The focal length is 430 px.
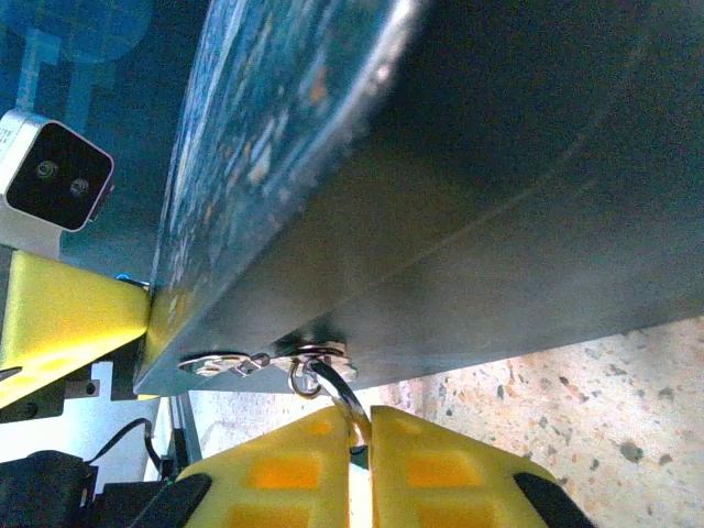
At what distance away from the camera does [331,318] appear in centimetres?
6.5

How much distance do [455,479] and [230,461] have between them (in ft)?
0.122

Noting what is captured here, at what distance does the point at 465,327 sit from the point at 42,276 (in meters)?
0.124

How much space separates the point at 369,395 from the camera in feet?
0.498

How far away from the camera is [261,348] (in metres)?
0.083

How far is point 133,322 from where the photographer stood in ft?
0.454

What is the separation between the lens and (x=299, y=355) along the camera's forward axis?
8.6cm

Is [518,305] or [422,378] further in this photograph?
[422,378]

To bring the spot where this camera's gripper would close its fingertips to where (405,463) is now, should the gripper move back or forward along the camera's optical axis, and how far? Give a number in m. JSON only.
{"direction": "back", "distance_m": 0.026}

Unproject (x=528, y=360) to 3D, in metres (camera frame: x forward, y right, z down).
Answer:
(0.097, 0.040, 0.021)

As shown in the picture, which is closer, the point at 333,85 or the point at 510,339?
the point at 333,85

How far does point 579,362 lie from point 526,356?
0.043ft

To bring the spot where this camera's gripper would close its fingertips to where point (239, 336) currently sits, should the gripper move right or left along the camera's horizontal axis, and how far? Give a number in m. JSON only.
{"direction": "left", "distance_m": 0.021}

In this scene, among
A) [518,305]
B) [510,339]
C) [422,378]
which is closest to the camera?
[518,305]

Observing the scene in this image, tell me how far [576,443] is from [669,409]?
1.9 centimetres

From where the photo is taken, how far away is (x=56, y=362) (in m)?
0.128

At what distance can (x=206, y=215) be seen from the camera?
63mm

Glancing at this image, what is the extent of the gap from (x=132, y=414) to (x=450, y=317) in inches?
27.91

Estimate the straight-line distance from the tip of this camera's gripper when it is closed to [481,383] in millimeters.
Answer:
35

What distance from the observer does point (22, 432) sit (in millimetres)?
585

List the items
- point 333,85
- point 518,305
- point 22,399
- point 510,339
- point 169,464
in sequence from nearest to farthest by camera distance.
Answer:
1. point 333,85
2. point 518,305
3. point 510,339
4. point 22,399
5. point 169,464

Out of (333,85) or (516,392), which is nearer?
(333,85)

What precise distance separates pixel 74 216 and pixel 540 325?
0.719ft

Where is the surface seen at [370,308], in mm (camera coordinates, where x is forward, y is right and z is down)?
(60, 2, 6)

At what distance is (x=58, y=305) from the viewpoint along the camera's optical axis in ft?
0.416

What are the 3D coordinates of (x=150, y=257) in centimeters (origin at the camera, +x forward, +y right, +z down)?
(63.0, -29.9, -1.5)

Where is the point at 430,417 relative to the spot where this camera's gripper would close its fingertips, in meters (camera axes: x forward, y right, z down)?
(0.030, 0.021, 0.008)
